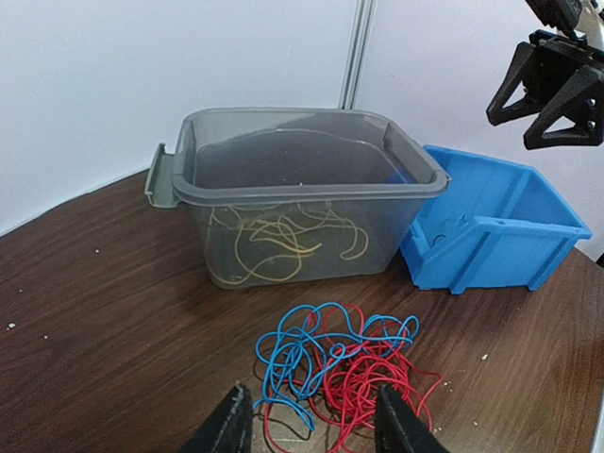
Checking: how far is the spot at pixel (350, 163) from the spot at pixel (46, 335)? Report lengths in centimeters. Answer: About 40.4 cm
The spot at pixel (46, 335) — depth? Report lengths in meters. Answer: About 0.232 m
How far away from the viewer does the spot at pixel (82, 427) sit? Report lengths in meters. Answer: About 0.183 m
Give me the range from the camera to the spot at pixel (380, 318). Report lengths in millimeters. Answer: About 303 mm
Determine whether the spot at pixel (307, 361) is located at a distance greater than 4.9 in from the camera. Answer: Yes
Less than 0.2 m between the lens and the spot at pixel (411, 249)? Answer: No
